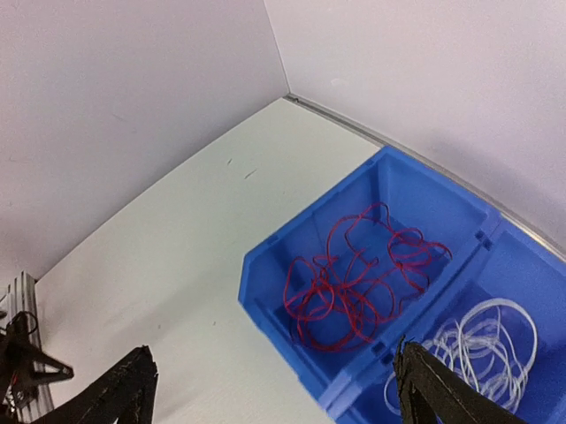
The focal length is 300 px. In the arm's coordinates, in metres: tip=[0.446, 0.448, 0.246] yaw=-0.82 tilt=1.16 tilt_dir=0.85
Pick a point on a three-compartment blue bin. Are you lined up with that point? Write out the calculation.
Three-compartment blue bin: pixel (345, 382)
Going straight down, the gripper lands at: (325, 398)
Error right in the image ≈ 0.018 m
Error up in the image ≈ 0.009 m
Image right, in the arm's axes = (cos(yaw), sin(yaw)) = (cos(-0.82), sin(-0.82)) = (0.682, -0.731)
Image up, in the arm's axes = (-sin(yaw), cos(yaw)) = (0.731, 0.682)
Move = error right × image right + error up × image up = 0.018 × (0.682, -0.731) + 0.009 × (0.731, 0.682) = (0.019, -0.007) m
Target = tip + move = (0.446, 0.448) + (0.019, -0.007) = (0.465, 0.441) m
Distance to move = √(0.019² + (-0.007)²) = 0.02025 m
Lined up (within 0.02 m)? 0.02025 ≥ 0.02, so no
